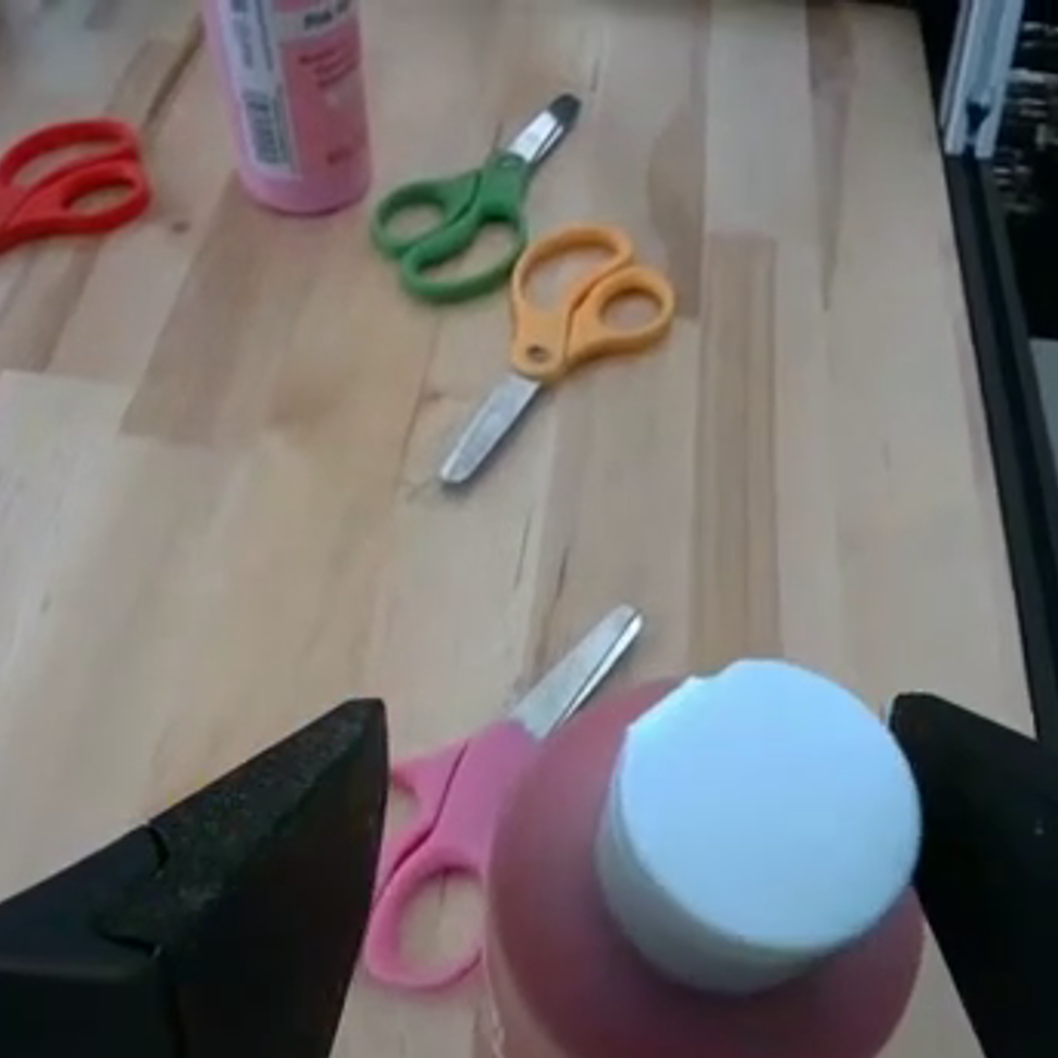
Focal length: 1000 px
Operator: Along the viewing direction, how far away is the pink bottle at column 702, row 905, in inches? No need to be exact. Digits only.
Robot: 3
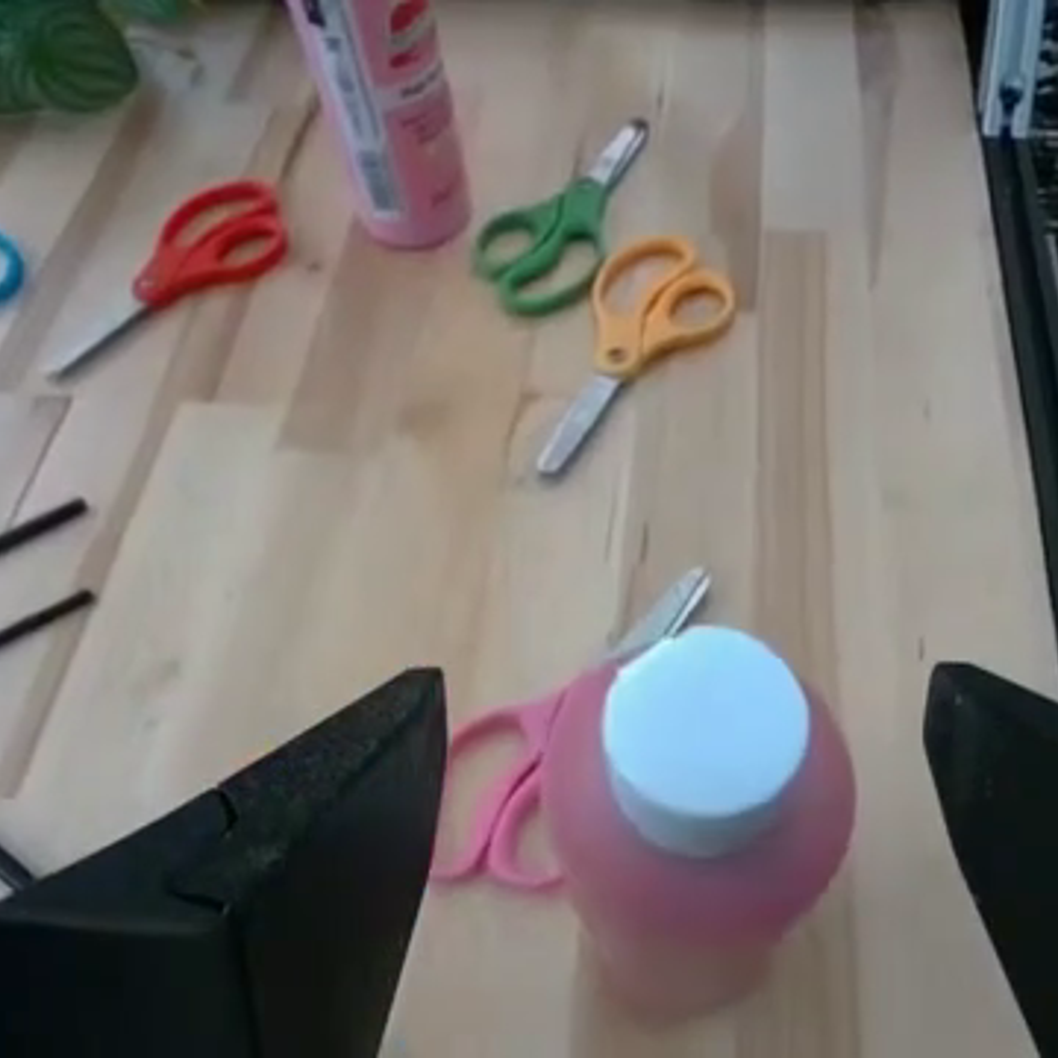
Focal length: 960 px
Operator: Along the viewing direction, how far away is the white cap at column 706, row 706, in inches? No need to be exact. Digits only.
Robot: 5
